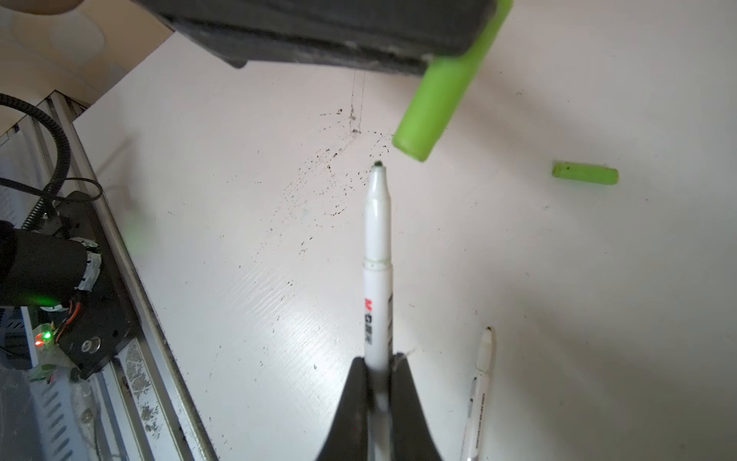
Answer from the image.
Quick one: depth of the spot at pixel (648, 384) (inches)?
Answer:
Close to 6.6in.
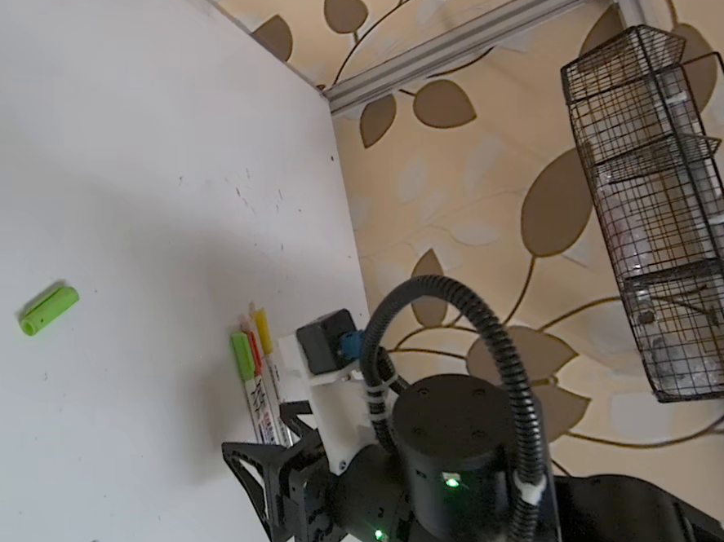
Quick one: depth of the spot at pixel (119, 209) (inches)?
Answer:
Close to 15.0in.
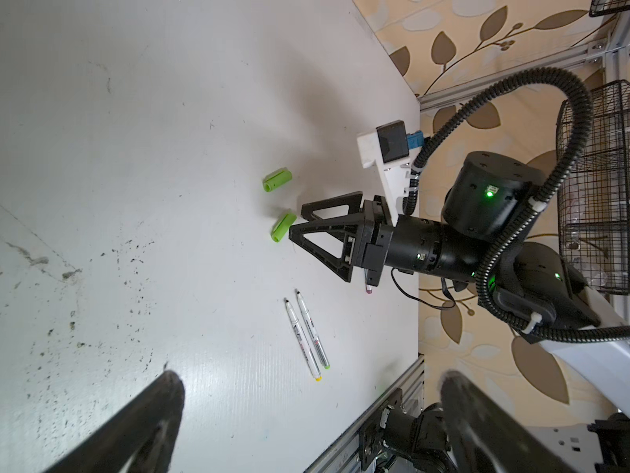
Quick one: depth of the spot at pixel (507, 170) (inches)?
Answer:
Close to 9.1in.
